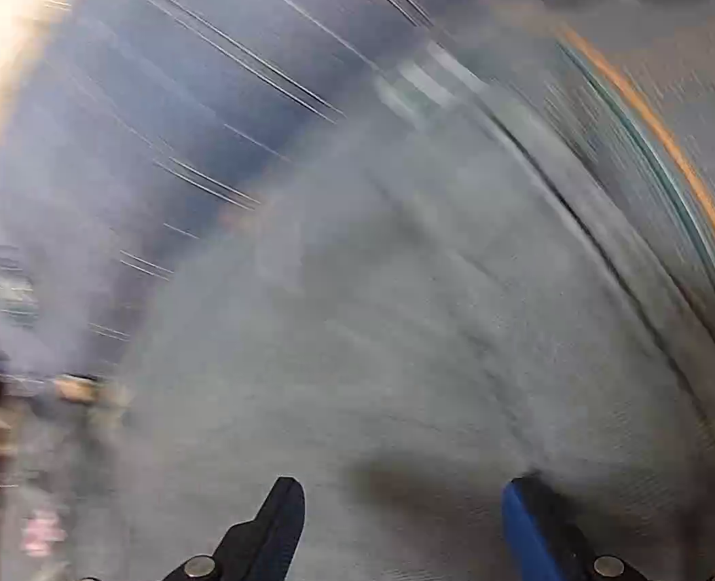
How far is the spot at (70, 425) from me, looking through this camera in centimeters? Number only.
55
So how far away from us is the spot at (422, 397) in this picture in centimeters? Number only.
15
i need the depth for the spot at (542, 503)
Measure in centimeters. Number only.
9
Compute the norm of the vector from the spot at (70, 425) to the spot at (422, 397). Measure in centimeters. Number only.
67
How far away does the spot at (665, 333) sit from the point where this was shot in centimeters? Number only.
10
Where along the depth axis is the spot at (626, 536), counting from the camera in centimeters? Number only.
8
Figure out the depth difference between the spot at (101, 208) and the closer spot at (407, 317)
Measure in centimeters. Number only.
34
How far off is the spot at (101, 208) from the spot at (665, 333) in centimeters? Number only.
63
